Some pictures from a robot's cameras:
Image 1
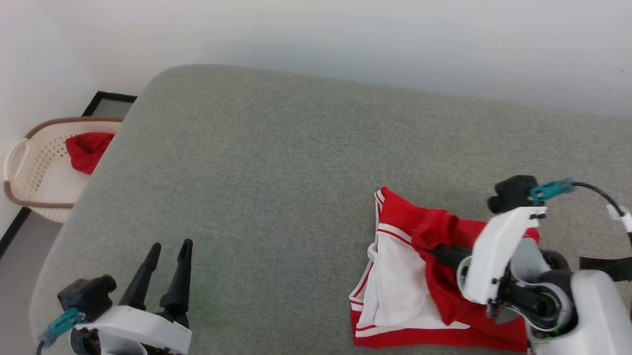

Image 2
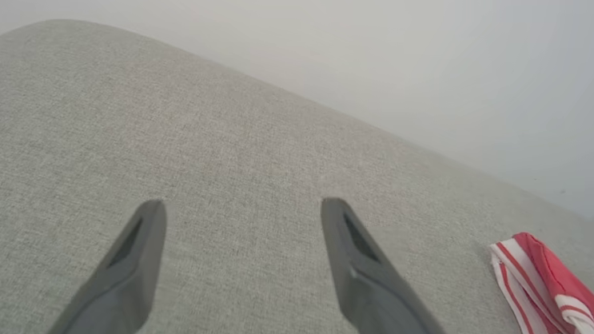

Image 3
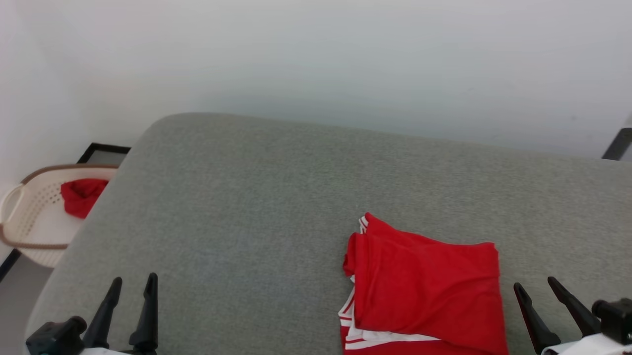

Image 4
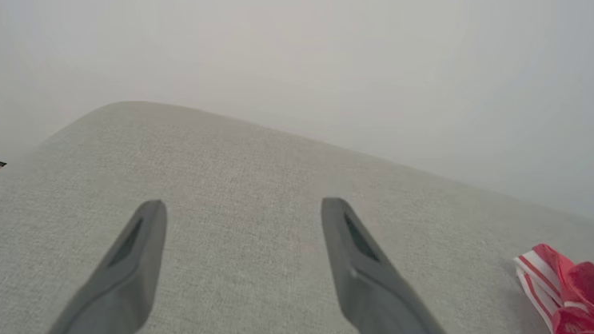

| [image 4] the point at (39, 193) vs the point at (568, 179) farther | the point at (568, 179) |
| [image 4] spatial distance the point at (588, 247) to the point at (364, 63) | 346 millimetres |
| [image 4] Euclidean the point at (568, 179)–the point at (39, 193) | 742 millimetres |
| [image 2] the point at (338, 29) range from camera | 546 millimetres |
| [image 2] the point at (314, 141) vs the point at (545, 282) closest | the point at (545, 282) |
